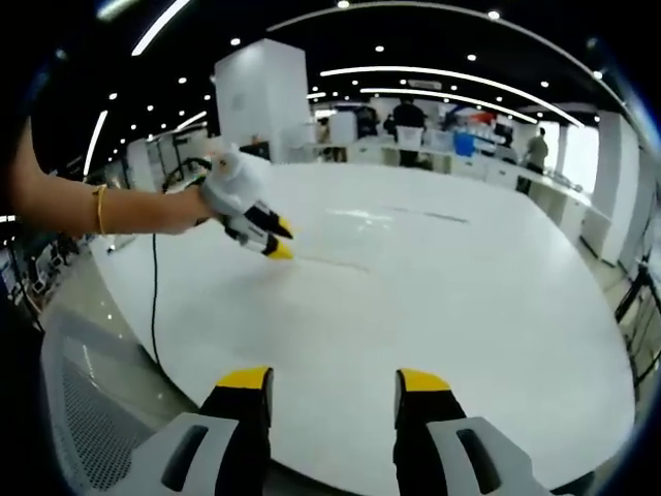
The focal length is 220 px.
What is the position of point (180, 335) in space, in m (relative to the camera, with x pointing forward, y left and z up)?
(0.248, 0.217, -0.104)

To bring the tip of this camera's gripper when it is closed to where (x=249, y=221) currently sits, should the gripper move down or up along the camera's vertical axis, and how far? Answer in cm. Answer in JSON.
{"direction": "up", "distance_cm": 11.3}

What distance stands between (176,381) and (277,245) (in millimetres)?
247

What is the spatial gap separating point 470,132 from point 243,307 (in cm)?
594.5

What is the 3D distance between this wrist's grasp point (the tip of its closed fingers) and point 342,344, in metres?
0.119

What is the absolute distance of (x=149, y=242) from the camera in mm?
518

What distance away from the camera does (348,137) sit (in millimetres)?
2132

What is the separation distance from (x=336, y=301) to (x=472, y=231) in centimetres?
38.5

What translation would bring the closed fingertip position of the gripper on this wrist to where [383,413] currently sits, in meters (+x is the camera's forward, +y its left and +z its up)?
(0.040, -0.038, -0.087)

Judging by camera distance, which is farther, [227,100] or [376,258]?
[227,100]

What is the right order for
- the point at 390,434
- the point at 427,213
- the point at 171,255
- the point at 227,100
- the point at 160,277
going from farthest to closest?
the point at 227,100 > the point at 427,213 > the point at 171,255 > the point at 160,277 > the point at 390,434

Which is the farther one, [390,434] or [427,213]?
[427,213]

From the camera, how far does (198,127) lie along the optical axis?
12.053ft

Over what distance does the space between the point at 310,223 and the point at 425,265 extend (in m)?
0.276

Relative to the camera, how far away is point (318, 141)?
2299mm

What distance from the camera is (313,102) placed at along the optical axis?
445.7 cm

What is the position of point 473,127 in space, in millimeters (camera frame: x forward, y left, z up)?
(3731, -3450, 3292)

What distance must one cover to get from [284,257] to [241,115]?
273.4 cm

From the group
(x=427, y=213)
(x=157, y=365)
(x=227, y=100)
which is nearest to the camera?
(x=157, y=365)

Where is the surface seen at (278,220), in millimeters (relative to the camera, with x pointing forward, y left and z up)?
(345, 87, 69)

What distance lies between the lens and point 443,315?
26.0cm

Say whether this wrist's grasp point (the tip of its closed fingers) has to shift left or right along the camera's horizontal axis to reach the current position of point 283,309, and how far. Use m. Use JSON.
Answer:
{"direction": "left", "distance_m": 0.077}

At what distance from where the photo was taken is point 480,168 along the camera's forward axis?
1.724m

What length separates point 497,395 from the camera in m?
0.154

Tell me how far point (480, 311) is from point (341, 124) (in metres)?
2.396

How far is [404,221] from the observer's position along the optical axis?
19.39 inches

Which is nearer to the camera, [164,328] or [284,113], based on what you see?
[164,328]
